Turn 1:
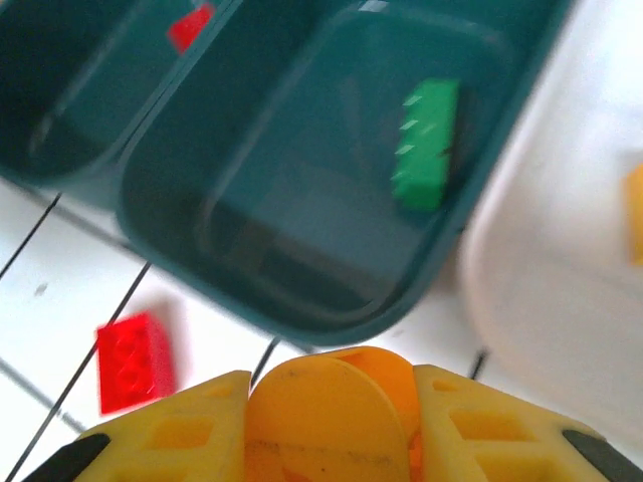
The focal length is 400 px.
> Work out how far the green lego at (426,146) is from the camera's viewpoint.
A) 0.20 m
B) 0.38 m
A
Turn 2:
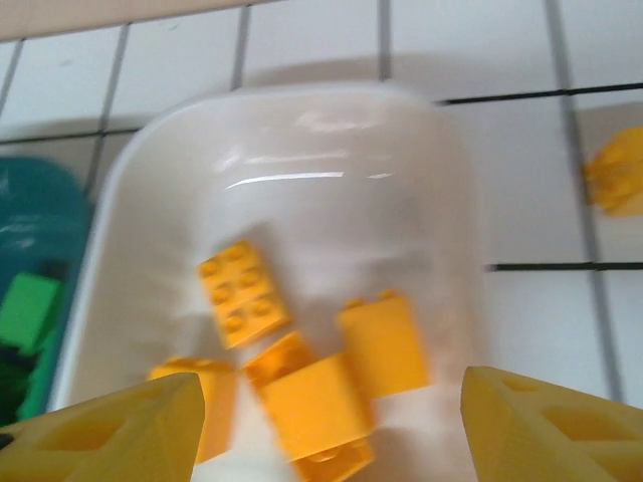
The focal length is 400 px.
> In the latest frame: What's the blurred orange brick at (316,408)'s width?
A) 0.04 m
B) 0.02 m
A
